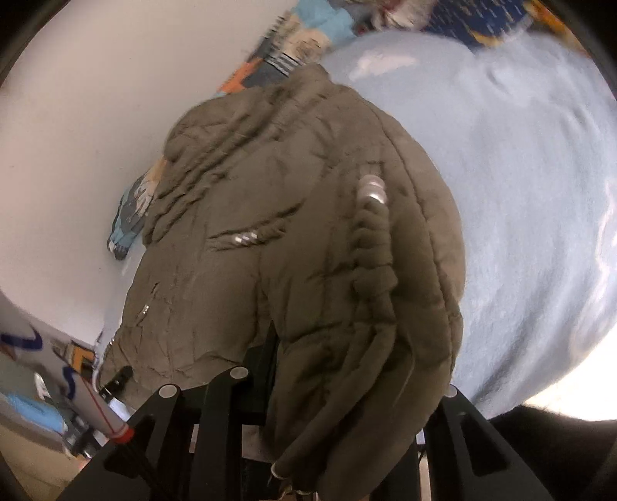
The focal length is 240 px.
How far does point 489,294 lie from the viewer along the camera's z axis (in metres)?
0.107

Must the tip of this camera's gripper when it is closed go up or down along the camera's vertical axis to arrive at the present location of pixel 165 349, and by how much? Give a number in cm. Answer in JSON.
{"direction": "down", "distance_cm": 5.4}

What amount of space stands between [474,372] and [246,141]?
1.153ft

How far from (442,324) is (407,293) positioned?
0.65 inches

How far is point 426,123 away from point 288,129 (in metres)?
0.152

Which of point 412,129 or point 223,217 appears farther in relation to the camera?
point 223,217

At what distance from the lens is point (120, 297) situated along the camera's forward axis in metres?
0.694

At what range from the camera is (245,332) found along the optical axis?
15.6cm

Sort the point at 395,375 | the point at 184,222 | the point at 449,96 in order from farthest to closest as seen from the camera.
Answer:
the point at 184,222 > the point at 449,96 > the point at 395,375

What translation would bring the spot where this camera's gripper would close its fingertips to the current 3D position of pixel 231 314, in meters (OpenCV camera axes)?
(-0.056, 0.000, 0.040)

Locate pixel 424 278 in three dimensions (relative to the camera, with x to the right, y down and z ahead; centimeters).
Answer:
(4.2, 0.4, 7.6)

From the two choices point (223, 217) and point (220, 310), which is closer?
point (220, 310)

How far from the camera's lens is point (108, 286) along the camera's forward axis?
0.897 metres

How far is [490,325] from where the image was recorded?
0.103 meters

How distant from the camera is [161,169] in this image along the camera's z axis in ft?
2.526

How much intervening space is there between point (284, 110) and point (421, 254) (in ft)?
0.930

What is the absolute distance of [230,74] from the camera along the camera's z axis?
0.869 meters

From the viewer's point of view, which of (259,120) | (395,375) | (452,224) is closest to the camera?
(395,375)

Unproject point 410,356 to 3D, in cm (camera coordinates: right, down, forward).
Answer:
(3.2, 2.8, 6.4)

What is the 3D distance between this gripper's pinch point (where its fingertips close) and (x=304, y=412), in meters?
0.065

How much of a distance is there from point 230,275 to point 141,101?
141.6 centimetres

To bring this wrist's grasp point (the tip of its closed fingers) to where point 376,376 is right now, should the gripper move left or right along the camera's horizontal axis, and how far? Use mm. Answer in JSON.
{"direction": "right", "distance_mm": 20}

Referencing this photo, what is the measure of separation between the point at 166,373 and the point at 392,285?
231 mm

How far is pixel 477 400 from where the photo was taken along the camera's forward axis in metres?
0.098

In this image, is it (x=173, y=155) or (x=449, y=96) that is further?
(x=173, y=155)

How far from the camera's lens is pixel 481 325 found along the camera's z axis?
4.18 inches

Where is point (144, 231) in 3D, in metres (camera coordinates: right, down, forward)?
(-0.352, -0.075, 0.431)
